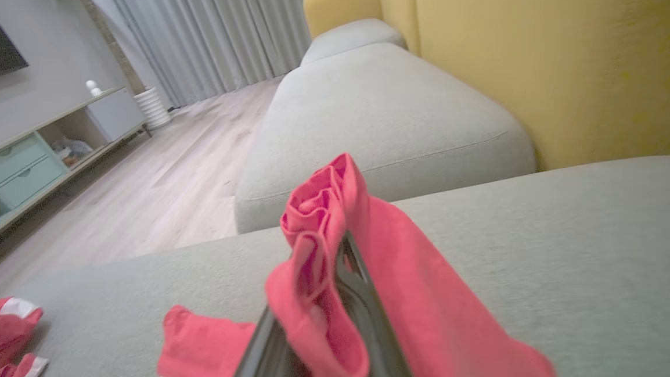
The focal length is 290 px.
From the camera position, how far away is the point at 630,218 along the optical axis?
0.238 metres

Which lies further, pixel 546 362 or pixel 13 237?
pixel 13 237

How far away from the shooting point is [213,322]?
0.194 meters

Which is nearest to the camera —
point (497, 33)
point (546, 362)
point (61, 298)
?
point (546, 362)

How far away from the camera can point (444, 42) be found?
96.6 cm

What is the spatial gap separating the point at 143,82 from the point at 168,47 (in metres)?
0.522

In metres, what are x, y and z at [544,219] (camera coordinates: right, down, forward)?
(0.187, 0.028, 0.259)

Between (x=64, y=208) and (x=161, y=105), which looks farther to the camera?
(x=161, y=105)

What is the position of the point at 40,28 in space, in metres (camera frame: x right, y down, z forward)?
(-2.353, -1.297, 2.175)

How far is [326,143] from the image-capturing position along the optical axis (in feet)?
1.831

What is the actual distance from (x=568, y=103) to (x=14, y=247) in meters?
2.504

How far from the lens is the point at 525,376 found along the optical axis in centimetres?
13.3

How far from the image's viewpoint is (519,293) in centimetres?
20.0

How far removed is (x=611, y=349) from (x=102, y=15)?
3.911m

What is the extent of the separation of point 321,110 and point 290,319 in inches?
26.45

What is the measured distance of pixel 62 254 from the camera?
1.273 metres

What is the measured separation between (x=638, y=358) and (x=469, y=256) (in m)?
0.114

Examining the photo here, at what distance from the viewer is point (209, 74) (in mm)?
3390

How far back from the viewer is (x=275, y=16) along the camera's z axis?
122.37 inches

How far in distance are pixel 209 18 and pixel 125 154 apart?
1.725m

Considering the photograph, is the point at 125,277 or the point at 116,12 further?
the point at 116,12

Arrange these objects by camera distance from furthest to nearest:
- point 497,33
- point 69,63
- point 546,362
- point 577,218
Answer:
point 69,63
point 497,33
point 577,218
point 546,362

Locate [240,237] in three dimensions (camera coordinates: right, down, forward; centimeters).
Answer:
(-12.8, 6.6, 38.0)
